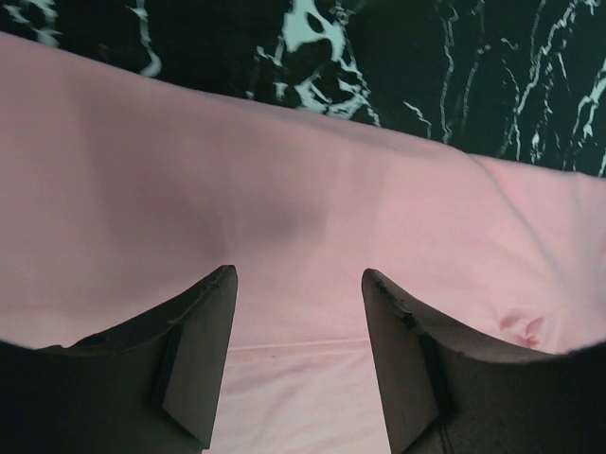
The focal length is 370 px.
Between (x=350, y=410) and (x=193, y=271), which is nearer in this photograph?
(x=193, y=271)

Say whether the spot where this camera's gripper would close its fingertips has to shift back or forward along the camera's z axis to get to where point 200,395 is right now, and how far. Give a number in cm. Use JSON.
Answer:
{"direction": "back", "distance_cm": 5.1}

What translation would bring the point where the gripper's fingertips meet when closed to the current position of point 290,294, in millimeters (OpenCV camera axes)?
(-5, 12, 31)

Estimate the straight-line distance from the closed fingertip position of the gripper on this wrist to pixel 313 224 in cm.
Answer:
3.3

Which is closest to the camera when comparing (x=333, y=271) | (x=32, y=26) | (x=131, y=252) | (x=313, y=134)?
(x=32, y=26)

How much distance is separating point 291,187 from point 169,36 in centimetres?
7.2

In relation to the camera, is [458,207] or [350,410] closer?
[458,207]

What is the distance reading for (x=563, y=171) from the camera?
0.840ft

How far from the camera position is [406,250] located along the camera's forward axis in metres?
0.206

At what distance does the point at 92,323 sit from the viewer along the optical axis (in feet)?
0.465

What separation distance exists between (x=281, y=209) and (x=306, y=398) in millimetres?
119

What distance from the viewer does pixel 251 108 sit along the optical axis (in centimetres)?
14.3

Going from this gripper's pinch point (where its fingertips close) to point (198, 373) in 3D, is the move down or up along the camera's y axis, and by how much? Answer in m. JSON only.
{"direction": "down", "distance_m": 0.018}

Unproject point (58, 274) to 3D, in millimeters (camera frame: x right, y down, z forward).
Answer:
(-87, 16, 130)

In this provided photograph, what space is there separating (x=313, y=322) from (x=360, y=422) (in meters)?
0.101

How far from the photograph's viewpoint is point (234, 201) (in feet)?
0.495

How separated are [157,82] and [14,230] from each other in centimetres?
6.8

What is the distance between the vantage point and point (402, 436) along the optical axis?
9.5cm

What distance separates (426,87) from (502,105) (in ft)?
0.196

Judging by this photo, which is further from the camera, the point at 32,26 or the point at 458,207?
the point at 458,207

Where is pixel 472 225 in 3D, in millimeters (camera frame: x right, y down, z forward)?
(103, -3, 225)

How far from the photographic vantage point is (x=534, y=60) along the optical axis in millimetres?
208

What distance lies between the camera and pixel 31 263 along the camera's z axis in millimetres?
125

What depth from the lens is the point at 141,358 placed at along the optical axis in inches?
2.47

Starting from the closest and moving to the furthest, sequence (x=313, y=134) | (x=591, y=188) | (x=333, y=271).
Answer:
(x=313, y=134), (x=333, y=271), (x=591, y=188)

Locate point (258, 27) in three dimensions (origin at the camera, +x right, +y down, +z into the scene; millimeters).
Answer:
(-17, -76, 137)

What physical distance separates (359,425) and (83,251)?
0.204 metres
